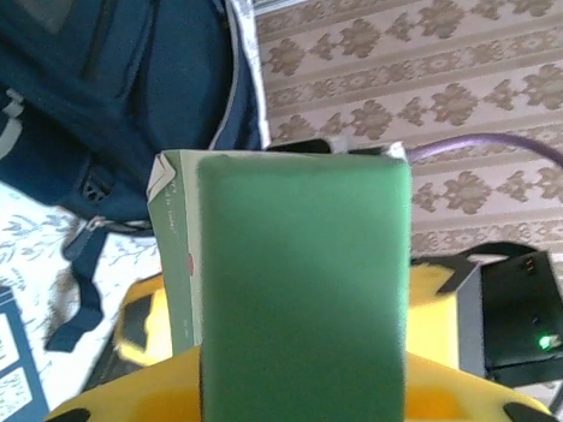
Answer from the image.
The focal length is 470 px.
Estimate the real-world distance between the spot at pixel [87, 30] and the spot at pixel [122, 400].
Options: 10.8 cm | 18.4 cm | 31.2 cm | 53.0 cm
31.2 cm
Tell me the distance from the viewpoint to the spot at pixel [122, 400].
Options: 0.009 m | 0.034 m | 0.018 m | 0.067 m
0.067 m
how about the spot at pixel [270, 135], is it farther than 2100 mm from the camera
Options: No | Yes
No
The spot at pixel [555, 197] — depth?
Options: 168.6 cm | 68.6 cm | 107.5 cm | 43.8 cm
68.6 cm
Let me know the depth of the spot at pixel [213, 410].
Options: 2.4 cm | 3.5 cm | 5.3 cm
5.3 cm
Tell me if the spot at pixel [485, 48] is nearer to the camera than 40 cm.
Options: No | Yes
No
